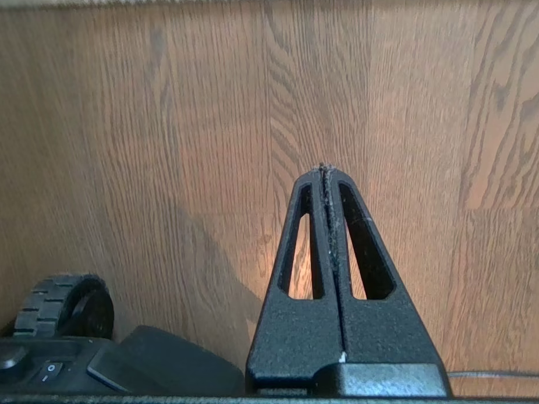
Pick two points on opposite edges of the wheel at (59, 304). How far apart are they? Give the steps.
Actual size ≈ 11.2 cm
Edge pixels: (23, 304), (112, 306)
Size in pixels = sqrt((112 - 23)^2 + (306 - 304)^2) = 89 px
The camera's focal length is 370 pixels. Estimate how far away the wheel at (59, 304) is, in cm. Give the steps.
Depth = focal length * actual size / size in pixels = 370 * 11.2 / 89 = 46.6 cm
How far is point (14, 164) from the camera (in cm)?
50.9
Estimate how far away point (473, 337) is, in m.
0.550
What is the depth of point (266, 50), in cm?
45.2
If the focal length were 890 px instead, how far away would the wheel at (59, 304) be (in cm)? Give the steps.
Depth = focal length * actual size / size in pixels = 890 * 11.2 / 89 = 112.0 cm
